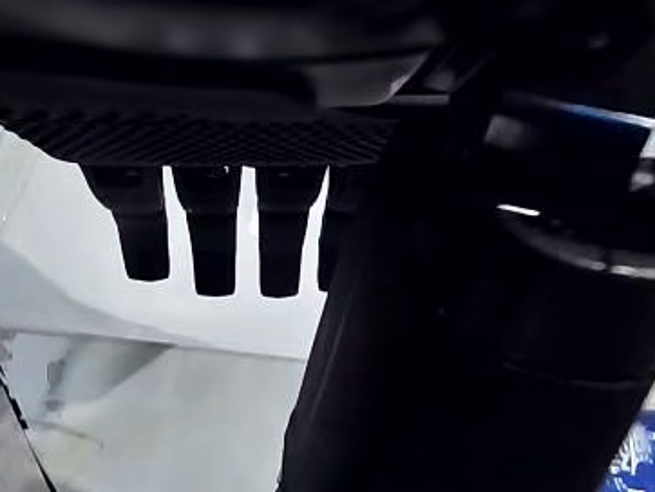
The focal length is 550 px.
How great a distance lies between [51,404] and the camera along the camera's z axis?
0.516 feet

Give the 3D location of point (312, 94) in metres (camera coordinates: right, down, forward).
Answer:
(-0.002, -0.015, 0.058)

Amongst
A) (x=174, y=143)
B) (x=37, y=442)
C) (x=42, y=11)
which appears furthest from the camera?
(x=37, y=442)

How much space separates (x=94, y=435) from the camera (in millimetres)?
153

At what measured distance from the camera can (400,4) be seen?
0.165 feet

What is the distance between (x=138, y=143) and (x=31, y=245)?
160 mm

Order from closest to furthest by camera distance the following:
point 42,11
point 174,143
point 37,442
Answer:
point 42,11 → point 174,143 → point 37,442

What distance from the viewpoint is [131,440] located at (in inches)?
6.08

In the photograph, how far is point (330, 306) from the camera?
2.62 inches

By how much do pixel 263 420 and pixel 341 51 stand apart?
0.453 ft

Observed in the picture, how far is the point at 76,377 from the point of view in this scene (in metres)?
0.166

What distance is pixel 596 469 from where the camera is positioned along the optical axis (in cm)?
5.9

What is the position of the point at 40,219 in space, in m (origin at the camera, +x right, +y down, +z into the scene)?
(-0.114, -0.010, 0.215)

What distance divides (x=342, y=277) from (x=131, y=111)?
0.097 feet

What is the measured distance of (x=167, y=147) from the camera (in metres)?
0.074

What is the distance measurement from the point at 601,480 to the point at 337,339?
3.4 cm

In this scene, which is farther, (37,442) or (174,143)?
(37,442)

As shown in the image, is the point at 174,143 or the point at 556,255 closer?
the point at 556,255

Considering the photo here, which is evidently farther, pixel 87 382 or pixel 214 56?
pixel 87 382

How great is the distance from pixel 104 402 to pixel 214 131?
0.125 metres

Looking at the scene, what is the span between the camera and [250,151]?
7.5 centimetres

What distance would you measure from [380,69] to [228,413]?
137mm

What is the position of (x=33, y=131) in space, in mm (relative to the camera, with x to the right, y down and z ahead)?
(-36, -14, 67)
